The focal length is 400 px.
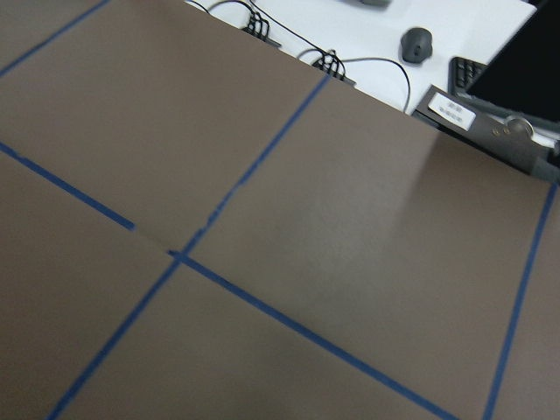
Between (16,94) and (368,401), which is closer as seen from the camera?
(368,401)

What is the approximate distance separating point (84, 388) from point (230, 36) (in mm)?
570

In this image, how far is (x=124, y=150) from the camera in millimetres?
558

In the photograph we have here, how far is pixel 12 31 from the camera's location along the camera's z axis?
63.9 cm

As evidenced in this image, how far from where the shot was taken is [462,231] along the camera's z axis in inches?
22.37

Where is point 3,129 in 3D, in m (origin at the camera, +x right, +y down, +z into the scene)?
(-0.379, -0.109, 0.550)

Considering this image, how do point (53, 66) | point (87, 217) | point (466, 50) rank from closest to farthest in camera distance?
point (87, 217) → point (53, 66) → point (466, 50)

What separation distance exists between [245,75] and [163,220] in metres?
0.286

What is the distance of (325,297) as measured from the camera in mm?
496

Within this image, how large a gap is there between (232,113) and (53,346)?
0.384m

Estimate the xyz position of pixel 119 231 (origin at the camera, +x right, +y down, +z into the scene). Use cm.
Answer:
(-20.0, 2.8, 50.2)

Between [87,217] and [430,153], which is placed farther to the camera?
[430,153]

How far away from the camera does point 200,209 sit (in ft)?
1.742

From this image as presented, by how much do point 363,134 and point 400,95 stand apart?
26.2cm

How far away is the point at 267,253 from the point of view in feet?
1.686

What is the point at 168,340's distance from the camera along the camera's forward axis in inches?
17.66

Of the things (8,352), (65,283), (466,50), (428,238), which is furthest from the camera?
(466,50)

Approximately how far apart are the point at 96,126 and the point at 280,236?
0.304 metres

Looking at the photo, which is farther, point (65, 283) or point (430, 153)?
point (430, 153)

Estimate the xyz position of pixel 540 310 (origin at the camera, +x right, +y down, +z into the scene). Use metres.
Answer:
(0.338, 0.132, 0.526)

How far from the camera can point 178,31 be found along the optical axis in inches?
26.95

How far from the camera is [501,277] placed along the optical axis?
1.777 ft

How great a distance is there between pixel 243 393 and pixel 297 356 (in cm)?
7.1
